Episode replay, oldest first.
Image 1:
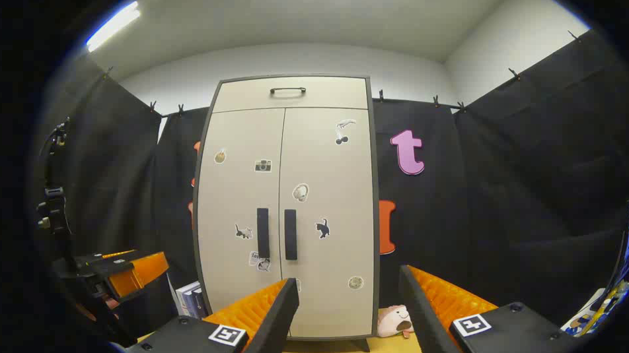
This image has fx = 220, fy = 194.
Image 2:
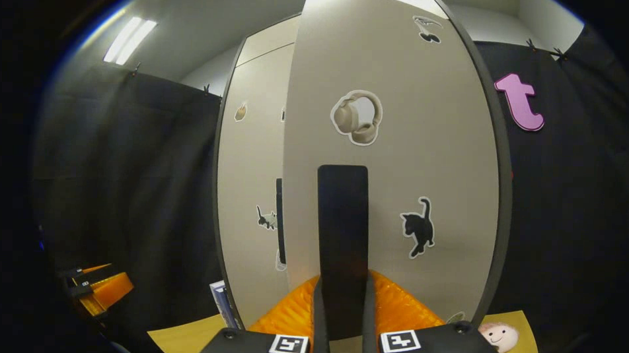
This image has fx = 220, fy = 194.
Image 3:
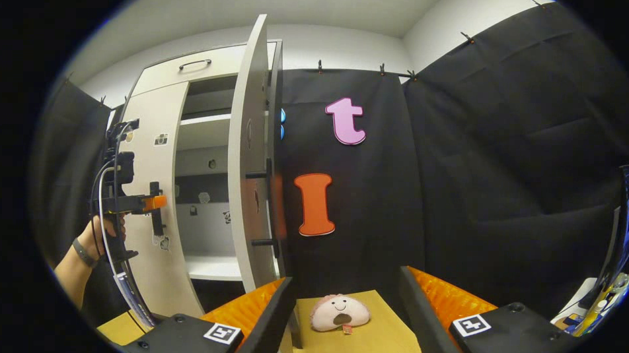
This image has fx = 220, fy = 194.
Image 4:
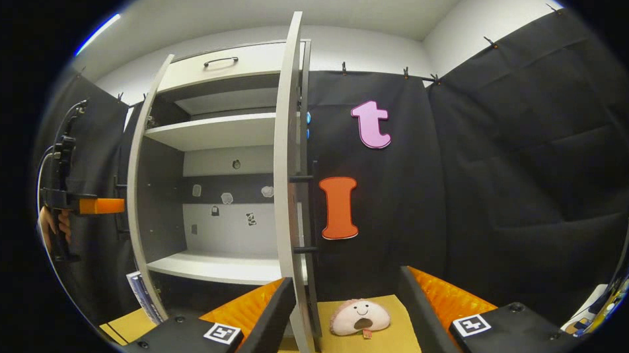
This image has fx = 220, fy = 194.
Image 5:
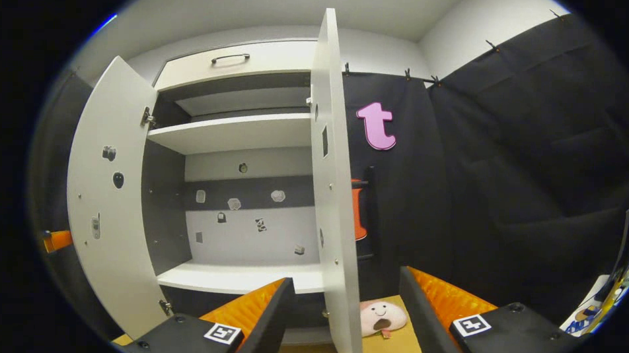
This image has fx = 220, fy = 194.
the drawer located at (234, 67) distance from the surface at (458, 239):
46.8 inches
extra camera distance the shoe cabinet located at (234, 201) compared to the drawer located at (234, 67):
9.1 inches
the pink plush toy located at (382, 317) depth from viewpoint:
21.0 inches
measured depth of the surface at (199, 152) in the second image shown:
42.0 inches
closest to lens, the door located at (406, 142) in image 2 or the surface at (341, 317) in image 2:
the surface at (341, 317) in image 2
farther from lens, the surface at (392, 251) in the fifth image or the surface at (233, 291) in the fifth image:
the surface at (392, 251) in the fifth image
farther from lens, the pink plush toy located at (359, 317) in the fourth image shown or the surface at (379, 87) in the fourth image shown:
the surface at (379, 87) in the fourth image shown
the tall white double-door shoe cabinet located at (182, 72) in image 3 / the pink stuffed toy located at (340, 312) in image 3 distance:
40.6 inches
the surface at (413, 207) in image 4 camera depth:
34.6 inches
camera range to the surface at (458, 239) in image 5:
31.8 inches
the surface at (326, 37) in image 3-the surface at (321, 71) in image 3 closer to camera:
the surface at (321, 71) in image 3
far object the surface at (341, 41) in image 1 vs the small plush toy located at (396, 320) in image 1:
the surface at (341, 41) in image 1
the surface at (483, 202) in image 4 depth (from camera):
26.5 inches
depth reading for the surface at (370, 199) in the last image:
35.8 inches
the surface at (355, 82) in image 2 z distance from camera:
6.8 inches
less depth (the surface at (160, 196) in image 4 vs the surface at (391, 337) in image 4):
the surface at (391, 337) in image 4
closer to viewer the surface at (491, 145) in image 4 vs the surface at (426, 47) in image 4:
the surface at (491, 145) in image 4
